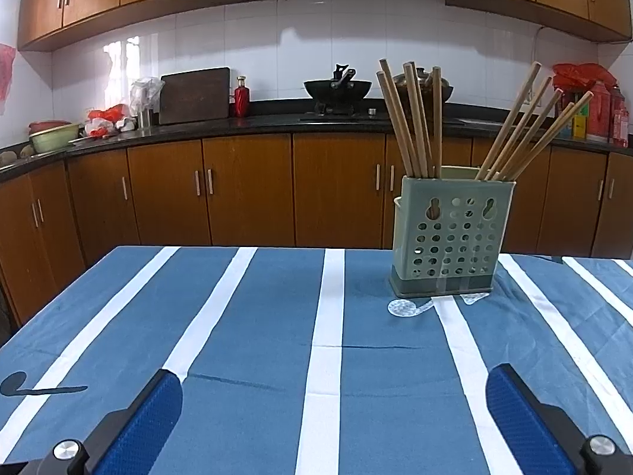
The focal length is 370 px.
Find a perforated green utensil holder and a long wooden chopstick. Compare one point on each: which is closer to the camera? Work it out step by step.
Perforated green utensil holder: at (449, 221), depth ≈ 38.9 cm
Long wooden chopstick: at (396, 116), depth ≈ 31.4 cm
Compare the depths: 31.4 < 38.9
Closer: long wooden chopstick
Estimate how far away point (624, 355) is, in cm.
30.1
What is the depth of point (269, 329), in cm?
36.9
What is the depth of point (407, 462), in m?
0.222
